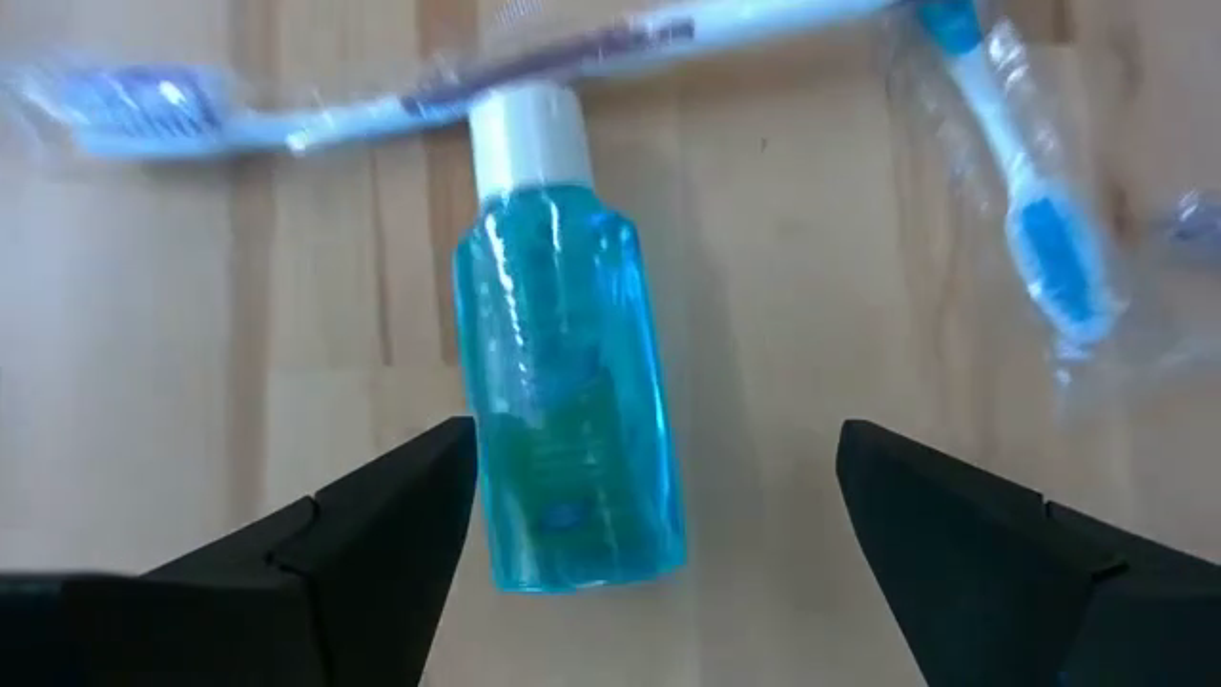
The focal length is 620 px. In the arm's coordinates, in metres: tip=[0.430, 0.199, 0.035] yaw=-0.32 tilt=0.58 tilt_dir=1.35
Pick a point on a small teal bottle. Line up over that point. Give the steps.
Small teal bottle: at (579, 470)
Where the gripper would land: (671, 457)
Gap right in the picture ≈ -0.015 m
Gap up in the picture ≈ -0.003 m
Picture right, in the arm's axes = (cos(yaw), sin(yaw)) = (cos(-0.32), sin(-0.32)) = (0.949, -0.315)
Picture up, in the arm's axes = (-sin(yaw), cos(yaw)) = (0.315, 0.949)
Move = gap right × picture right + gap up × picture up = -0.015 × (0.949, -0.315) + (-0.003) × (0.315, 0.949) = (-0.015, 0.002) m
Target = tip + move = (0.430, 0.199) + (-0.015, 0.002) = (0.415, 0.201) m
Distance to move = √((-0.015)² + 0.002²) = 0.015 m
Lined up to begin with (within 0.02 m)? 0.015 < 0.02, so yes
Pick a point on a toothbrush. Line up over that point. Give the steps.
Toothbrush: at (1054, 235)
Where the gripper would land: (671, 457)
Gap right in the picture ≈ 0.077 m
Gap up in the picture ≈ 0.044 m
Picture right, in the arm's axes = (cos(yaw), sin(yaw)) = (cos(-0.32), sin(-0.32)) = (0.949, -0.315)
Picture up, in the arm's axes = (-sin(yaw), cos(yaw)) = (0.315, 0.949)
Move = gap right × picture right + gap up × picture up = 0.077 × (0.949, -0.315) + 0.044 × (0.315, 0.949) = (0.087, 0.018) m
Target = tip + move = (0.430, 0.199) + (0.087, 0.018) = (0.517, 0.217) m
Distance to move = √(0.087² + 0.018²) = 0.089 m
Lined up to begin with (within 0.02 m)? 0.089 ≥ 0.02, so no
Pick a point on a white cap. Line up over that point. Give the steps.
White cap: at (527, 123)
Where the gripper would land: (671, 457)
Gap right in the picture ≈ -0.025 m
Gap up in the picture ≈ 0.059 m
Picture right, in the arm's axes = (cos(yaw), sin(yaw)) = (cos(-0.32), sin(-0.32)) = (0.949, -0.315)
Picture up, in the arm's axes = (-sin(yaw), cos(yaw)) = (0.315, 0.949)
Move = gap right × picture right + gap up × picture up = -0.025 × (0.949, -0.315) + 0.059 × (0.315, 0.949) = (-0.005, 0.064) m
Target = tip + move = (0.430, 0.199) + (-0.005, 0.064) = (0.425, 0.263) m
Distance to move = √((-0.005)² + 0.064²) = 0.064 m
Lined up to begin with (within 0.02 m)? 0.064 ≥ 0.02, so no
